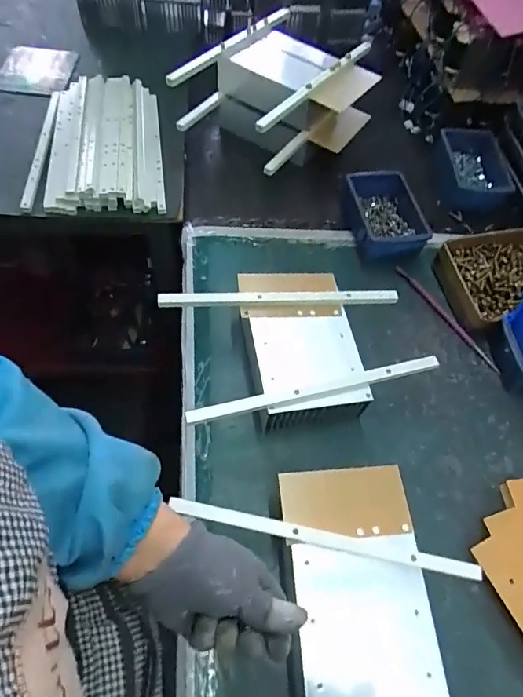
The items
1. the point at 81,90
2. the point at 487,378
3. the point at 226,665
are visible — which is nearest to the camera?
the point at 226,665

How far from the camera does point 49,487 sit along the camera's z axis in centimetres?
31.1

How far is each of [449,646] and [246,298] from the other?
1.361 feet

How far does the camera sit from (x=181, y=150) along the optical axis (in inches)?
30.88

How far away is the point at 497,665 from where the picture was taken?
1.497 feet

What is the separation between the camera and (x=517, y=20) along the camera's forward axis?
80.3 centimetres

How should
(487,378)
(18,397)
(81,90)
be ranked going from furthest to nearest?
(81,90) > (487,378) > (18,397)

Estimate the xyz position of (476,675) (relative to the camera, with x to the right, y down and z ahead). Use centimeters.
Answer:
(20.5, 31.2, 44.7)

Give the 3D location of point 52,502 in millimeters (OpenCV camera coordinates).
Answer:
(-140, 103, 313)

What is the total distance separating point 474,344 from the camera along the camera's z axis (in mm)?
644

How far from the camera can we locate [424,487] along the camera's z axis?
20.79 inches

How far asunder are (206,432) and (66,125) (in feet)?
1.949

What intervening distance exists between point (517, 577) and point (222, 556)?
1.043ft

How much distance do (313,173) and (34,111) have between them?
1.618ft

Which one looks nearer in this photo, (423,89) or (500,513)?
(500,513)

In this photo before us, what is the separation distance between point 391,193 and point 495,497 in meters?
0.492

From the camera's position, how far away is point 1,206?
2.228ft

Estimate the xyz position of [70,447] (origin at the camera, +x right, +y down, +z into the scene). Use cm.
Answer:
(-13.1, 6.8, 32.0)

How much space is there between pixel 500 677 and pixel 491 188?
2.292 ft

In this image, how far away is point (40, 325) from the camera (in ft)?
3.560

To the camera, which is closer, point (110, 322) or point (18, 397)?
point (18, 397)

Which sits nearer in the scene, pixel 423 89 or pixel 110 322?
pixel 423 89

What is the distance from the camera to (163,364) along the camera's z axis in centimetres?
114.4
